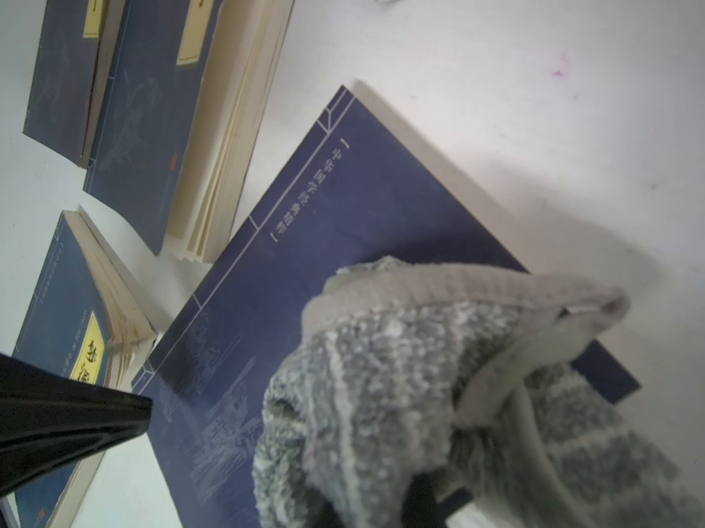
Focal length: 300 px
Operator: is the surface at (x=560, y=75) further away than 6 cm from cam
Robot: Yes
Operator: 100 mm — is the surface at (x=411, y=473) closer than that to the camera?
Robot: Yes
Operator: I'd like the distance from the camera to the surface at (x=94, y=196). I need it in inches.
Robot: 7.9 in, roughly.
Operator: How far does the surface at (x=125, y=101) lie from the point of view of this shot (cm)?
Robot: About 18.4 cm from the camera.
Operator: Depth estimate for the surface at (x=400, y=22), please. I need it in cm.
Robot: That's 11.3 cm.
